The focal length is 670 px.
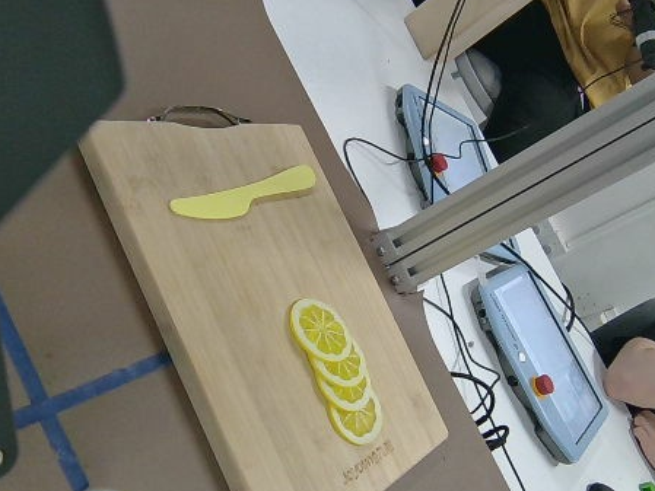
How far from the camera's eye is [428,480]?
1.924 feet

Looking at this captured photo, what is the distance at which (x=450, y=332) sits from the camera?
920 mm

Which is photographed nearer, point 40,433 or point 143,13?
point 40,433

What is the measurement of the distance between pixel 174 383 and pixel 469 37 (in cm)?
103.3

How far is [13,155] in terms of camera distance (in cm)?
8.0

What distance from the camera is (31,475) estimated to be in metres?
0.363

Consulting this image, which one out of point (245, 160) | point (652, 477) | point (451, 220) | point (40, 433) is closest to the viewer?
point (40, 433)

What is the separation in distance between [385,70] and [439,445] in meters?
0.714

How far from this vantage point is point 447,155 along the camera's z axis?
1094 millimetres

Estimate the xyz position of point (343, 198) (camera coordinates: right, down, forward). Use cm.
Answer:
(1.6, -4.6, 67.3)

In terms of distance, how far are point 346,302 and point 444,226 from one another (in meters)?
0.122

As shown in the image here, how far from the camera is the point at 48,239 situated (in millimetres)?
435

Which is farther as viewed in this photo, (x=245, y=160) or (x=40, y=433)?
(x=245, y=160)

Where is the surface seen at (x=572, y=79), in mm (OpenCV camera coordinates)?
(572, -388, 1561)

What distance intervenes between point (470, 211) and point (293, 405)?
246mm

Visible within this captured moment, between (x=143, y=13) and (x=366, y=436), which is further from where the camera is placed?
(x=143, y=13)

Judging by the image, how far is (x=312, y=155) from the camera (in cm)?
65.3

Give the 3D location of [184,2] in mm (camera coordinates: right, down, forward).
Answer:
(-132, -227, 650)

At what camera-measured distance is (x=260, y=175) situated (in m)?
0.582

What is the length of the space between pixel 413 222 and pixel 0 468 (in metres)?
0.505

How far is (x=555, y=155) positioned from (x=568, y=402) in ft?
1.920

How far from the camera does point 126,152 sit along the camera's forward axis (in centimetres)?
48.9

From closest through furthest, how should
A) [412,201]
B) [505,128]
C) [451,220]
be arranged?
[451,220], [412,201], [505,128]
